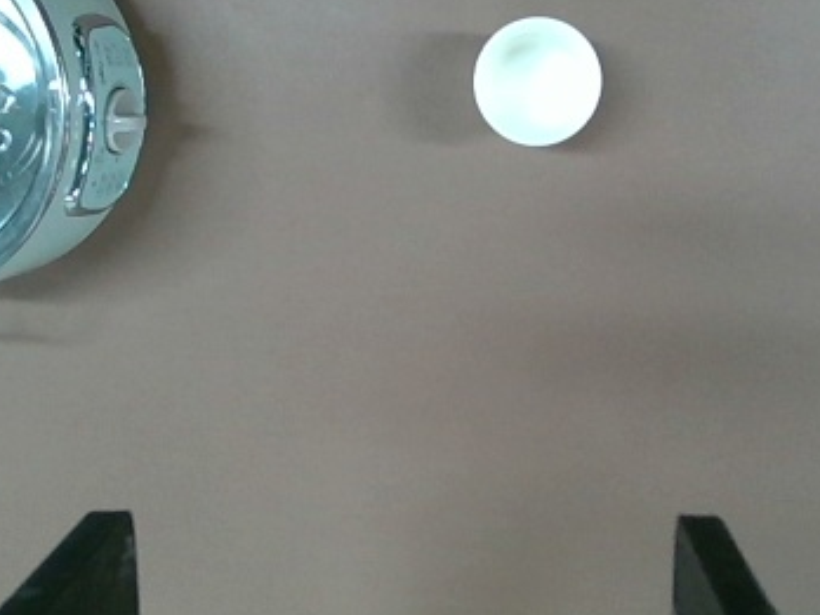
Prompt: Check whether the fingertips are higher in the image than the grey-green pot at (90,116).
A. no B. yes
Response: A

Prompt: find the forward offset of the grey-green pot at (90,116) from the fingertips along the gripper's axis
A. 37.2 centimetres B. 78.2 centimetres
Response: A

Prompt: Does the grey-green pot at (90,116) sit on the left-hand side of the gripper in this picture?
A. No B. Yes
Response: B

